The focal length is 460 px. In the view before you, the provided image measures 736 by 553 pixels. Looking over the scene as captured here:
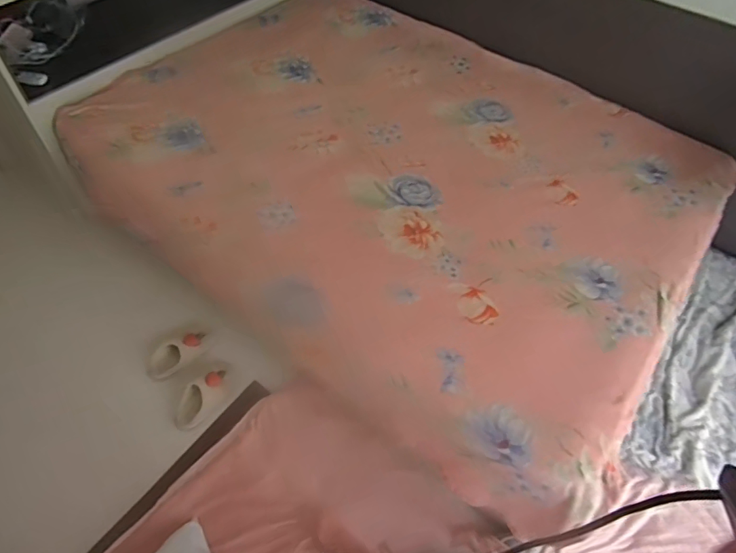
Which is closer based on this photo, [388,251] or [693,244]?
[388,251]

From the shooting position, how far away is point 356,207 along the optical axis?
1456mm

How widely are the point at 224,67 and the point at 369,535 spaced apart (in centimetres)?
185.0

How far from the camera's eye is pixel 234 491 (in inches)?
53.34

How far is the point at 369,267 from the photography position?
1322mm

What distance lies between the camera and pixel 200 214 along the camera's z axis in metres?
1.40

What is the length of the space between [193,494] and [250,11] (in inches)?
85.66

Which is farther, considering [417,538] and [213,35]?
[213,35]

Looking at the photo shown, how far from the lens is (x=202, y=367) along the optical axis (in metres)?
1.57

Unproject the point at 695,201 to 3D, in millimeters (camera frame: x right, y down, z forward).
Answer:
(1109, -254, 1641)

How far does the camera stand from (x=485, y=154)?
1.61 meters

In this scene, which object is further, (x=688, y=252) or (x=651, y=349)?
(x=688, y=252)

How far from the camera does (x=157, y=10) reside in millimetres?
2197

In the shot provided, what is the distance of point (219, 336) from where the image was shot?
1.59m

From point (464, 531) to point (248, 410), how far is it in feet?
2.42

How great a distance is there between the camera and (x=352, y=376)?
4.579ft

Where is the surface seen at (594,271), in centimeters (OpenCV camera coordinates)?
(64.9, -1.4, 137.0)

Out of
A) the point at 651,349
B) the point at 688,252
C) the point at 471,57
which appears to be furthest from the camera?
the point at 471,57

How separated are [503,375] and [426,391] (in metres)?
0.24

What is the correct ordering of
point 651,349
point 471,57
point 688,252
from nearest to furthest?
point 651,349 → point 688,252 → point 471,57

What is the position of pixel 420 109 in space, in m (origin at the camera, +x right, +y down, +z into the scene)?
(0.208, -0.678, 1.899)

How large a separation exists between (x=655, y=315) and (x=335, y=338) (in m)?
0.90

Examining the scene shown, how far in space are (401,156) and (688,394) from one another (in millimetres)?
1311
